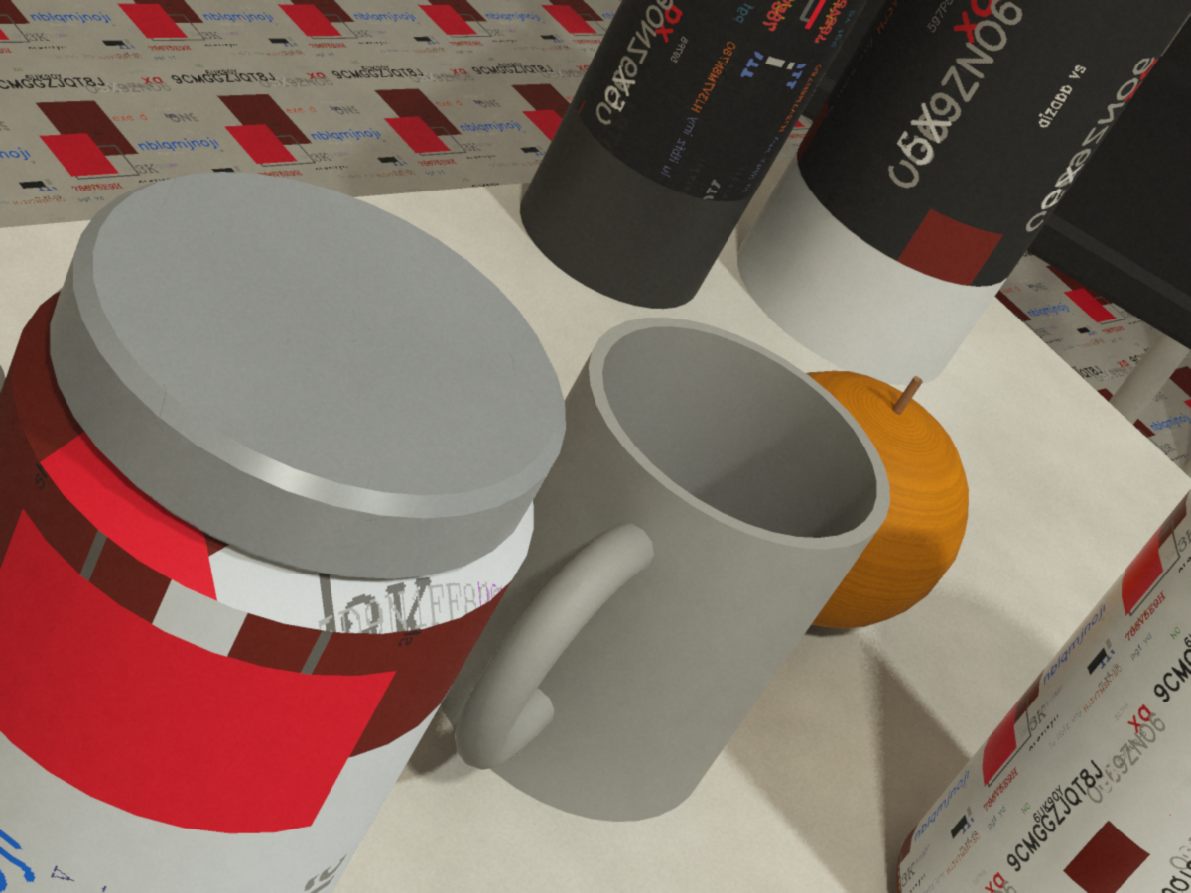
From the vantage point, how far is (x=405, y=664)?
10.58 inches

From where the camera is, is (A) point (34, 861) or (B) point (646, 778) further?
(B) point (646, 778)

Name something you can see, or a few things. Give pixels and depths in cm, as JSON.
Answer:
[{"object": "mug", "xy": [668, 567], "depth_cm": 38.5}]

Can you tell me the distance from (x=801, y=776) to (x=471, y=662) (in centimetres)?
9.0

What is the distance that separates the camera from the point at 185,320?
0.26 metres

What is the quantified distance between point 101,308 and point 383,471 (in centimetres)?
4.1

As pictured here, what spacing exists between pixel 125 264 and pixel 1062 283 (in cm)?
218.2

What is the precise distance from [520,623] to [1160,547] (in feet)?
0.41

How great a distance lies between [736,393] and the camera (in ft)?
1.43

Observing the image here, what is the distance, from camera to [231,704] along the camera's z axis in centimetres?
26.3

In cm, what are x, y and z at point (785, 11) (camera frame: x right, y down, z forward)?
(5.0, -11.5, 53.5)

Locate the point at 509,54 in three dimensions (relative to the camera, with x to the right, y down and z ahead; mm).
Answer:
(-92, -421, 2174)

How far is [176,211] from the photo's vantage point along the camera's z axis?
0.903 ft

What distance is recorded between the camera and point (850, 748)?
1.575 ft

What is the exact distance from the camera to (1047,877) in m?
0.41

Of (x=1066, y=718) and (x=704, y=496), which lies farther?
(x=704, y=496)

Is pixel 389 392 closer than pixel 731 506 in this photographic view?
Yes

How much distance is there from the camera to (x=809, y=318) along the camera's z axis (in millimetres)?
613
